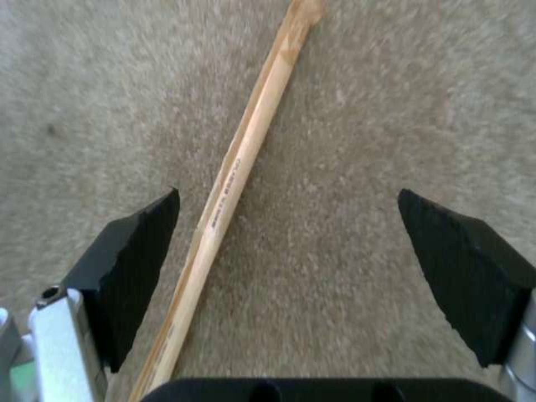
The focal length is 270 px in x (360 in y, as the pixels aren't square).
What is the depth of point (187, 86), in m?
0.165
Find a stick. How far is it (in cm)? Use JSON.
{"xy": [194, 278], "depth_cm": 13.9}
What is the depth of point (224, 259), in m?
0.147
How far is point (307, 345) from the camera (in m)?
0.137
